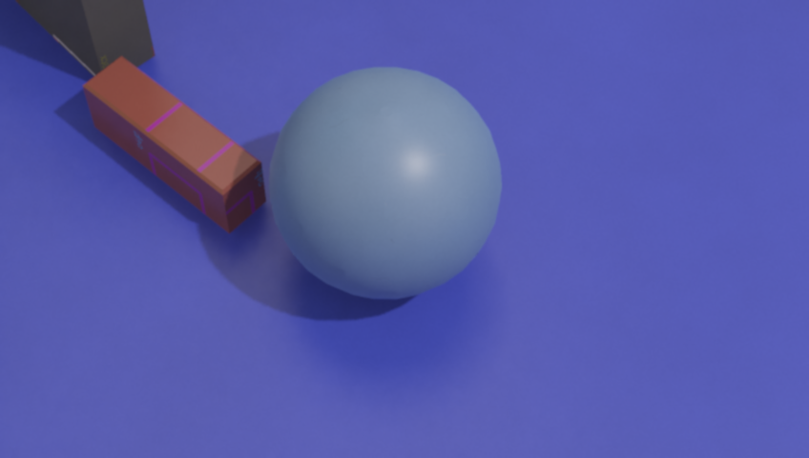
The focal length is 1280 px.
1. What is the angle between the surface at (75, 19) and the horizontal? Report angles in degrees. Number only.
90
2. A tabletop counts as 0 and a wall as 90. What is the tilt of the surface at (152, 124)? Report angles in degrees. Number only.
0
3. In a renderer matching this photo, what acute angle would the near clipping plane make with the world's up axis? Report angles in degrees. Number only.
57
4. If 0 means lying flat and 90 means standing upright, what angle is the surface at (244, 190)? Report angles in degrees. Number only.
90
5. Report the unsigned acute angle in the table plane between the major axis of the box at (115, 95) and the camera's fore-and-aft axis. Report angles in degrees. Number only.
51
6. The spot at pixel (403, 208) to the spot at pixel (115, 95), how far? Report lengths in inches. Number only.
4
